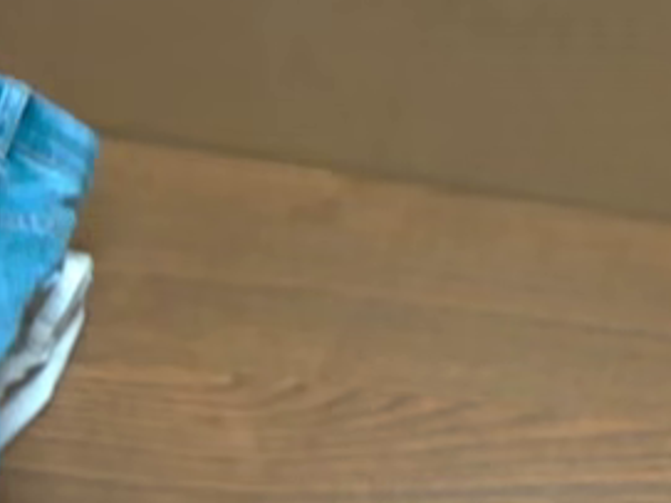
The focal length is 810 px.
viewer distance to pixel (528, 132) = 62.9 cm
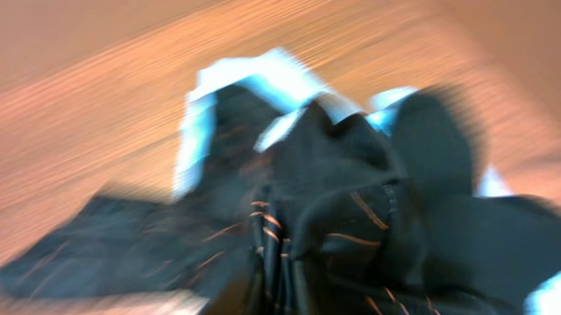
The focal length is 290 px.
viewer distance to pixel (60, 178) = 30.8 cm
